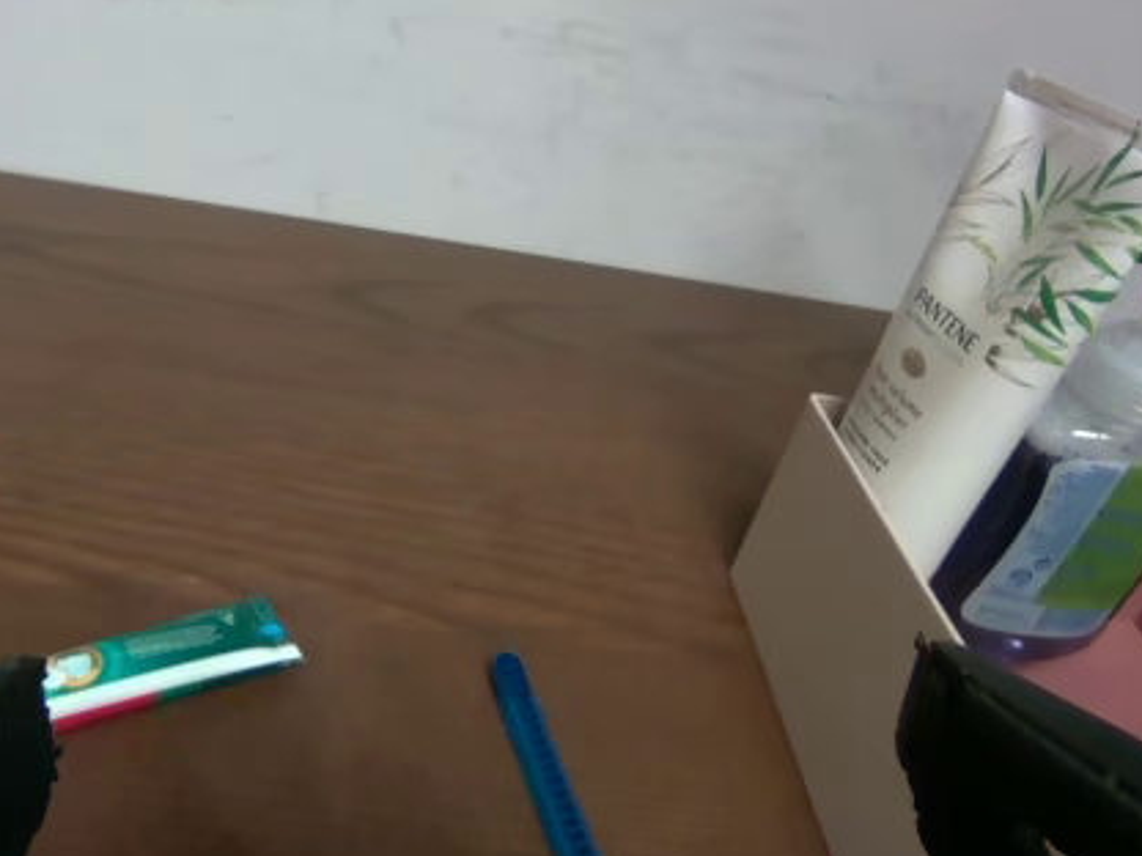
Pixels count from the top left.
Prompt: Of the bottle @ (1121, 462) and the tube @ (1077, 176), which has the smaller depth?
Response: the tube

